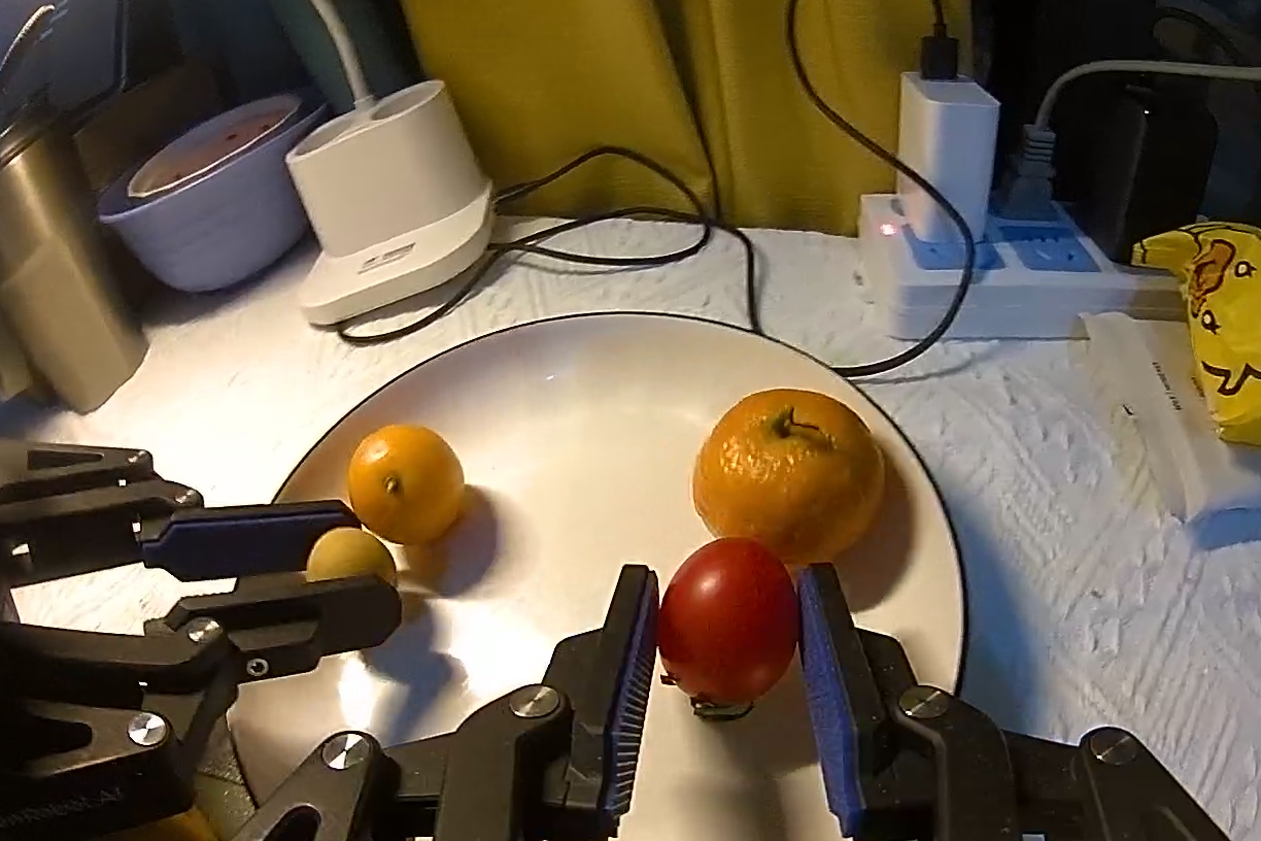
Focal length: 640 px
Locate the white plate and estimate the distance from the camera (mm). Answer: (570, 401), 188 mm
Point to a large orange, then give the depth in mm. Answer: (787, 471), 132 mm
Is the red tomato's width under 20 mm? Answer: No.
